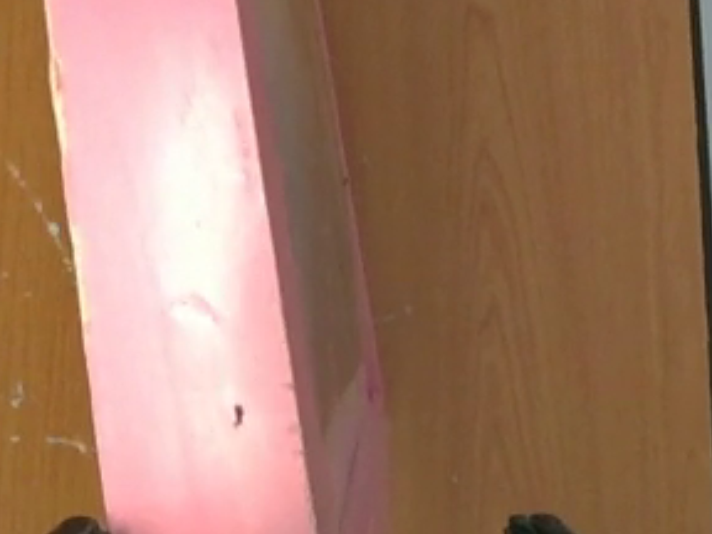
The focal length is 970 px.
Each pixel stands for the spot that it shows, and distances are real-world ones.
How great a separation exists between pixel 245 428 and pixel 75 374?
0.395m

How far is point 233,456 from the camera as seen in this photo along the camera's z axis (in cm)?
9.1

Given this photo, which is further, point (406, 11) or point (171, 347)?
point (406, 11)

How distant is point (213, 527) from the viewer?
0.299ft

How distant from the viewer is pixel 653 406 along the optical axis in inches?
26.37

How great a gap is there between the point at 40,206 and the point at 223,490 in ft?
1.306

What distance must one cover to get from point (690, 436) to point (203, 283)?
653 millimetres

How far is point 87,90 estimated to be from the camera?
0.301 feet

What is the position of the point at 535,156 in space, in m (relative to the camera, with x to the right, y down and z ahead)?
(0.115, -0.072, 0.631)

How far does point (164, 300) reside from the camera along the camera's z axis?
9.1cm

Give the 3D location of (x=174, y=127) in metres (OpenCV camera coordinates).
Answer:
(-0.018, -0.013, 0.092)

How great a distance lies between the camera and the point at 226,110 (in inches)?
3.66

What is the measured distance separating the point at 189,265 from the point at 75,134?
0.017m

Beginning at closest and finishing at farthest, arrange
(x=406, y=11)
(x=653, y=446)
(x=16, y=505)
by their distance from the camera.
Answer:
(x=16, y=505) < (x=406, y=11) < (x=653, y=446)

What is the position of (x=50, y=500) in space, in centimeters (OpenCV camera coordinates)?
(-14.4, 11.0, 45.3)

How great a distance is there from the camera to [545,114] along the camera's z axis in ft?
2.098

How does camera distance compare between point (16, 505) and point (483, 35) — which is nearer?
point (16, 505)

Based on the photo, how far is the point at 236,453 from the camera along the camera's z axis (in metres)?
0.091

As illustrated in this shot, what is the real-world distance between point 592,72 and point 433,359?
237 millimetres

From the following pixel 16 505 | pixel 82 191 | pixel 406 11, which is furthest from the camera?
pixel 406 11

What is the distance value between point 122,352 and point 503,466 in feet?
1.737

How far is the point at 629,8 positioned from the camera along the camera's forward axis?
691 mm

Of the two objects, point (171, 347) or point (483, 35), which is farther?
point (483, 35)
